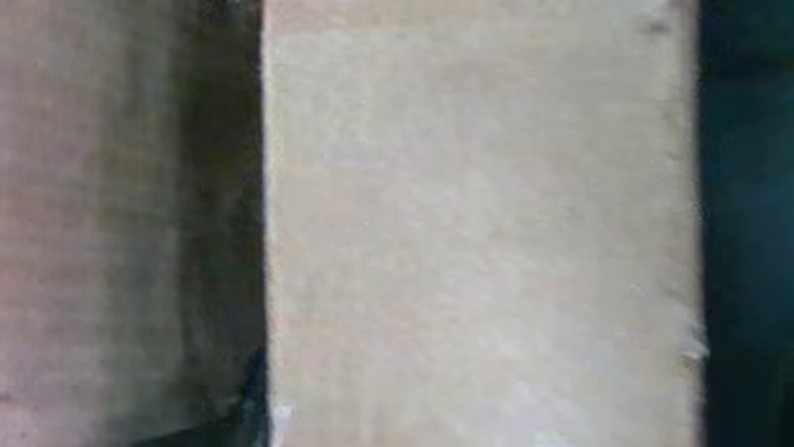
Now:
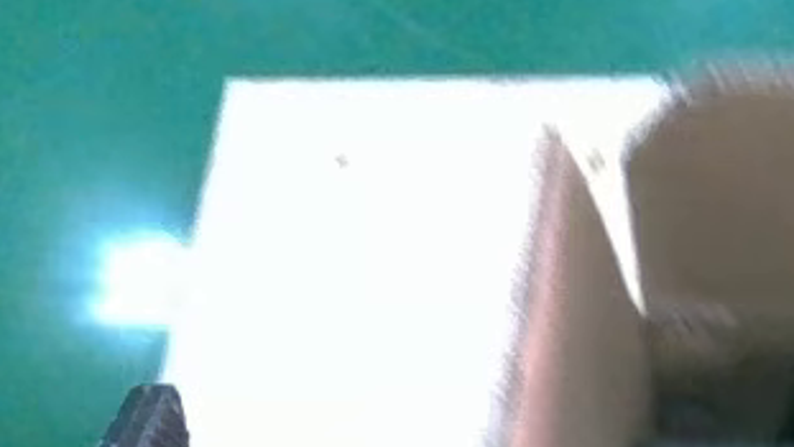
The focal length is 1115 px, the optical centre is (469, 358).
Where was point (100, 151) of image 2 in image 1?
out of view
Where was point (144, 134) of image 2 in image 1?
out of view
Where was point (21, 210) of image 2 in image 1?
out of view
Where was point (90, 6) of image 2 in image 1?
out of view
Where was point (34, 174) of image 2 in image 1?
out of view
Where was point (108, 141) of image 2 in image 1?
out of view
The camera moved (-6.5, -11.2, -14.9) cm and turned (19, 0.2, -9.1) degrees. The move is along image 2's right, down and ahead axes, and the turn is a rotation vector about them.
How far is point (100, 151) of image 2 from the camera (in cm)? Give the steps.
Match in image 1: out of view, so can't triangulate
Estimated depth ≈ 52.3 cm
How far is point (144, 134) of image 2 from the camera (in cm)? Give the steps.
Match in image 1: out of view, so can't triangulate
Estimated depth ≈ 52.0 cm
